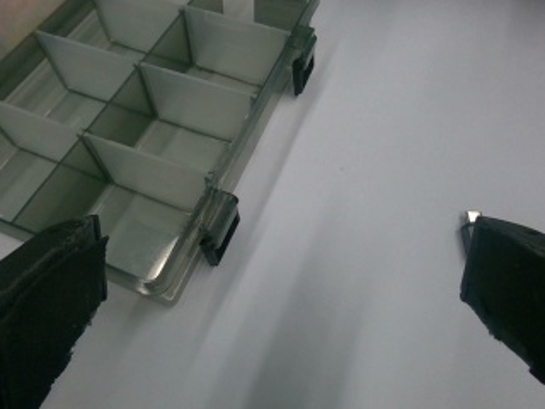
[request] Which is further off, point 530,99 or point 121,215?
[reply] Point 530,99 is the farther one.
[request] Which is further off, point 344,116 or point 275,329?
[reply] Point 344,116 is the farther one.
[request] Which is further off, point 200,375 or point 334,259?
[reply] Point 334,259 is the farther one.
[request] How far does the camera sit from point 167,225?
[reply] Roughly 17.9 centimetres.
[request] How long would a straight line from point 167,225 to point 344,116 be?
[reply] Around 12.1 centimetres, point to point.
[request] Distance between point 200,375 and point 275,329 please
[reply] Around 3.6 centimetres, point to point.
